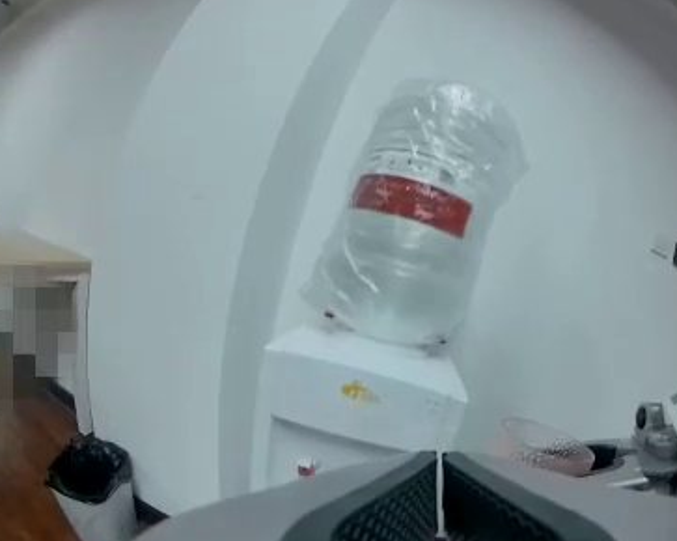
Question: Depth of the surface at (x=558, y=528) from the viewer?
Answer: 3.3 cm.

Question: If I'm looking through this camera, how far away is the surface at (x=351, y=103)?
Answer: 82.0 cm.

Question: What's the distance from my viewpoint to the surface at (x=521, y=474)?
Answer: 6.2 cm.

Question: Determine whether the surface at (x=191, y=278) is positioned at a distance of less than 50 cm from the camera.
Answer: Nope.

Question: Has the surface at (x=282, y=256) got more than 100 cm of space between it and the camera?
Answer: Nope.

